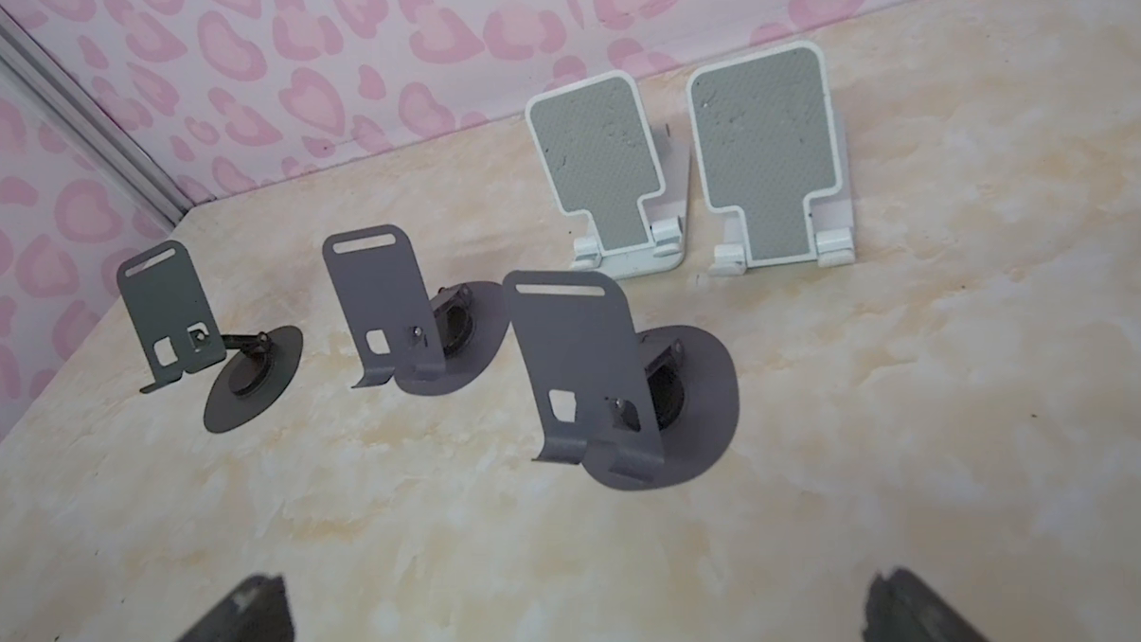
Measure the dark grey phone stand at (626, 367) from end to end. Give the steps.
Actual span ~ 8.2 cm
Edge pixels: (609, 277), (649, 488)
Apparent span = sqrt((649 - 609)**2 + (488 - 277)**2) = 215 px
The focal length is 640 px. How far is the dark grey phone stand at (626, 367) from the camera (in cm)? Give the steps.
Depth = focal length * actual span / apparent span = 640 * 8.2 / 215 = 24.4 cm
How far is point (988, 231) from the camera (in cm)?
29.3
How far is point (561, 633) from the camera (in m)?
0.256
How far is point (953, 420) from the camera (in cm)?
24.6
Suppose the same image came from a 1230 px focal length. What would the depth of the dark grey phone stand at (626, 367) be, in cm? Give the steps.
Depth = focal length * actual span / apparent span = 1230 * 8.2 / 215 = 46.9 cm
